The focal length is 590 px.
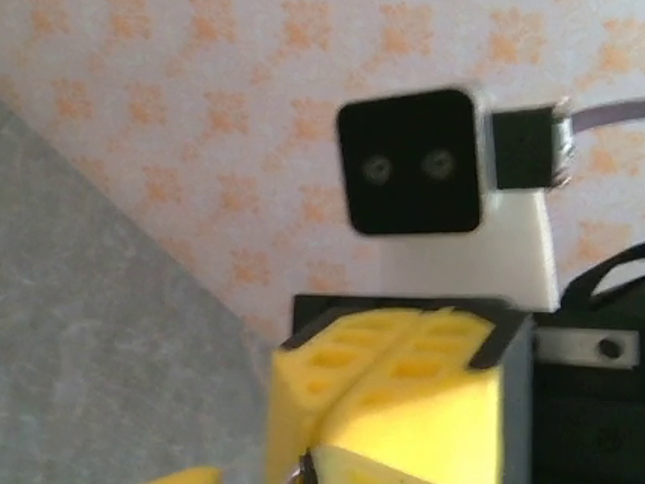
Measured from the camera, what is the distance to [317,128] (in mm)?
618

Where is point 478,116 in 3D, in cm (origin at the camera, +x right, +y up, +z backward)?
(4.2, 3.4, -16.6)

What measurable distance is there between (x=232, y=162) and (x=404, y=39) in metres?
0.22

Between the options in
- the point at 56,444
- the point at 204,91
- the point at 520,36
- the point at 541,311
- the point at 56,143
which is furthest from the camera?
the point at 56,143

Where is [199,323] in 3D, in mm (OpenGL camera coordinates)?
(-135, -90, -640)

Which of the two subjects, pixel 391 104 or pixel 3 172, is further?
pixel 3 172

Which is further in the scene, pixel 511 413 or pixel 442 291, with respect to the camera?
pixel 442 291

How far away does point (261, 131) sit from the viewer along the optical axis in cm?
63.1

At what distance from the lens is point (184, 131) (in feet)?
2.12

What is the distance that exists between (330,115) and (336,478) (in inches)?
21.73

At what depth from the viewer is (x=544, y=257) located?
6.79 inches

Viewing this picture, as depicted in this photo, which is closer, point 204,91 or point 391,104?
point 391,104

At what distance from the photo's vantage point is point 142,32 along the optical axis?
23.84 inches

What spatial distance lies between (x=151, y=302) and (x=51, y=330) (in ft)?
0.41

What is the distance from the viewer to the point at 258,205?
2.204 feet

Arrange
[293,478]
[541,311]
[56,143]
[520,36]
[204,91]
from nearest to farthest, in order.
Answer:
[293,478]
[541,311]
[520,36]
[204,91]
[56,143]

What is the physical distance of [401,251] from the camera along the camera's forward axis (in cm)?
18.5

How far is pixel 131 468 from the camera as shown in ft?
1.57

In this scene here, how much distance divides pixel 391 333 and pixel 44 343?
436mm

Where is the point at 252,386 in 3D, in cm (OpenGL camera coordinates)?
(-7.7, -15.9, -64.2)

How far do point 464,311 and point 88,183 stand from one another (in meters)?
0.58

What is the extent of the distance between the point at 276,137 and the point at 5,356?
34.1 centimetres

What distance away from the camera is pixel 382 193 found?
181mm
